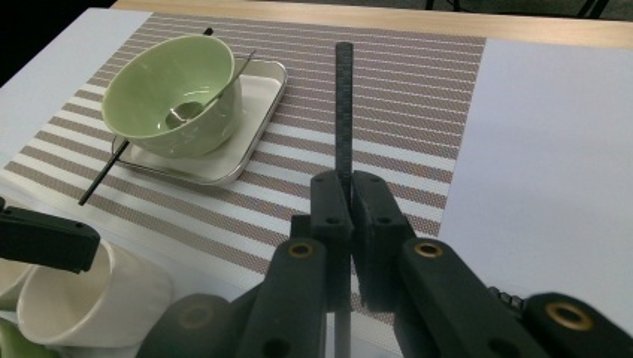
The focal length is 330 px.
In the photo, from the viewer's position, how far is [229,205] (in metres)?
0.280

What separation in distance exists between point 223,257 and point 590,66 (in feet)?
1.158

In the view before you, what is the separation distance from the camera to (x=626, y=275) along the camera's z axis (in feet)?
0.649

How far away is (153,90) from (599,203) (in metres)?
0.383

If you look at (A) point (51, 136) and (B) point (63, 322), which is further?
(A) point (51, 136)

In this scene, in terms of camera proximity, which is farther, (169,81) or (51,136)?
(51,136)

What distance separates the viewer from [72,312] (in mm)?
218

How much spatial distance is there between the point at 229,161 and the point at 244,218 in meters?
0.060

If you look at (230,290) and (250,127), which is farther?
(250,127)

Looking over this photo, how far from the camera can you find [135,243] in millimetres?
277

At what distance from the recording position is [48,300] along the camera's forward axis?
206 mm

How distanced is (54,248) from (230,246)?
12.0 centimetres

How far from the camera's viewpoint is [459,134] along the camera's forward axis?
0.890 ft

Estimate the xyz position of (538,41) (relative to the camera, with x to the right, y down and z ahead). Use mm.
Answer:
(220, -136, 318)

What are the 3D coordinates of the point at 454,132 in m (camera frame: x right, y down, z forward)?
(0.117, -0.039, 0.273)

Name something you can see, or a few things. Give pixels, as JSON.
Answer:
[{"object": "single black chopstick", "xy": [344, 105]}]

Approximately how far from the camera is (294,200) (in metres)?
0.270

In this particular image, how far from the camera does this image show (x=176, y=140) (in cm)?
25.4
